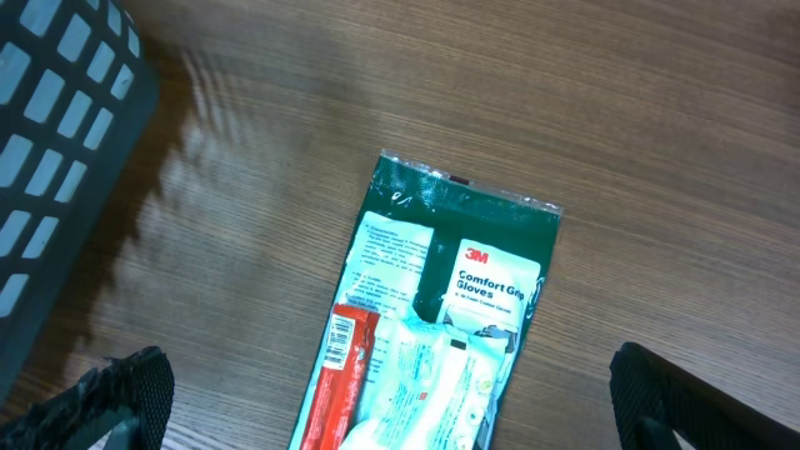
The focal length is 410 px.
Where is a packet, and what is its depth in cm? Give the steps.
Location: (454, 241)
Edges: (343, 272), (526, 330)
Apparent span = sqrt((526 - 343)**2 + (330 - 272)**2) = 192 px
Actual span ~ 13.4 cm
Distance = focal length * actual span / apparent span = 410 * 13.4 / 192 = 28.6 cm
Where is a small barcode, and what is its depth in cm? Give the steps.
Location: (340, 333)
Edges: (334, 369), (343, 317)
Apparent span = sqrt((343 - 334)**2 + (369 - 317)**2) = 53 px
Actual span ~ 3.2 cm
Distance = focal length * actual span / apparent span = 410 * 3.2 / 53 = 24.8 cm
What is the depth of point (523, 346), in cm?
28.4
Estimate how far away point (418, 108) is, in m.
0.32
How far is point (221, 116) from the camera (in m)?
0.31
